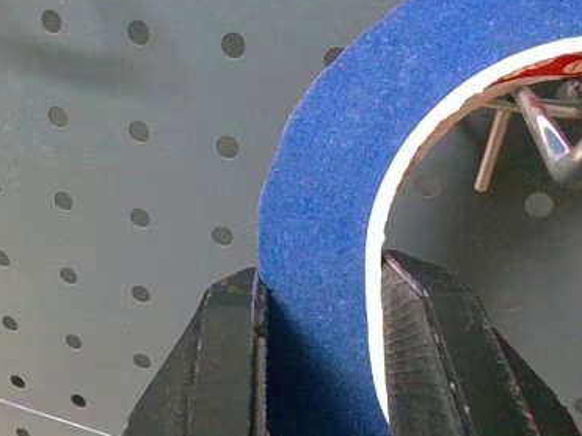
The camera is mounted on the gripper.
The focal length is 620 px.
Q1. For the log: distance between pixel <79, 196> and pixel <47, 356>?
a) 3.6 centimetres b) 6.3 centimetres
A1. b

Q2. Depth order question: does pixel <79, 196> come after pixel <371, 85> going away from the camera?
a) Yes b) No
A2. a

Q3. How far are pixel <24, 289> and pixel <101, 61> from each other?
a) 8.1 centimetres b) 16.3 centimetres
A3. a

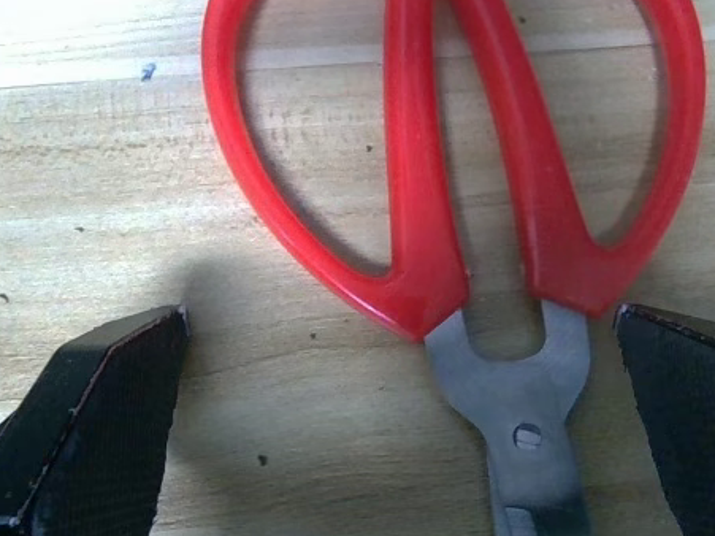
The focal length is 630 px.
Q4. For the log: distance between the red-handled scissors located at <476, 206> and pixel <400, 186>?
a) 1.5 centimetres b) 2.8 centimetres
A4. a

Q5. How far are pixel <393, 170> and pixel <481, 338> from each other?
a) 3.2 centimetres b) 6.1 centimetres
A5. a

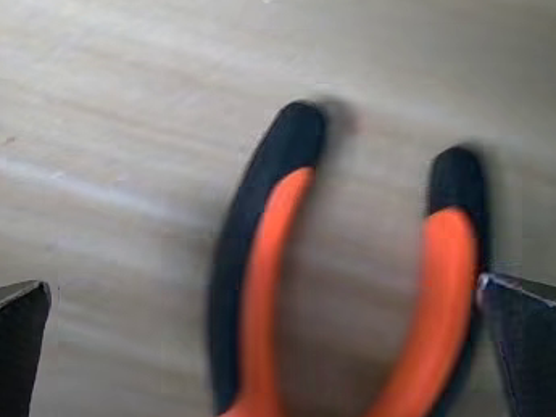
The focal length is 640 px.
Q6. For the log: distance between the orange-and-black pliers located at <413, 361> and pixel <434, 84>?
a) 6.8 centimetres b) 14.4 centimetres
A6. a

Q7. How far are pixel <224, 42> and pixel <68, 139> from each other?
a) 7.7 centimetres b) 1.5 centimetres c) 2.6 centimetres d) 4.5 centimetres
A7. d

